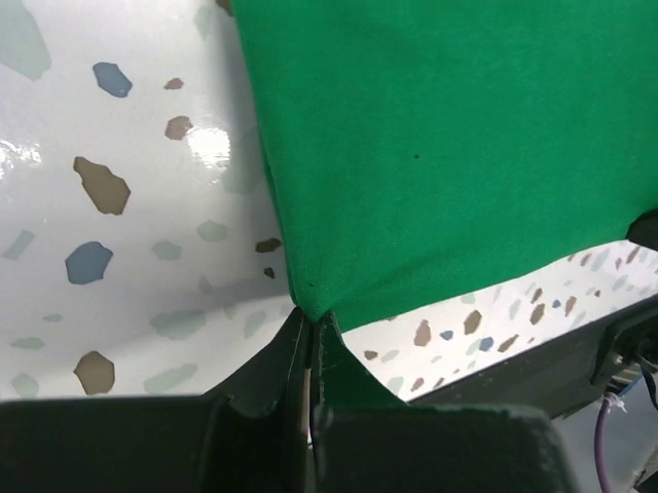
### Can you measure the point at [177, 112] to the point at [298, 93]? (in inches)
1.5 in

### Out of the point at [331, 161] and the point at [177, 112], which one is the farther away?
the point at [331, 161]

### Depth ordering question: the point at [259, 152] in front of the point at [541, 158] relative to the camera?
yes

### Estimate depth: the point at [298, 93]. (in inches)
5.1 in

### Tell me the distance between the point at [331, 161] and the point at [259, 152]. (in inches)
1.0 in

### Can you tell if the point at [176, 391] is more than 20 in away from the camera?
no

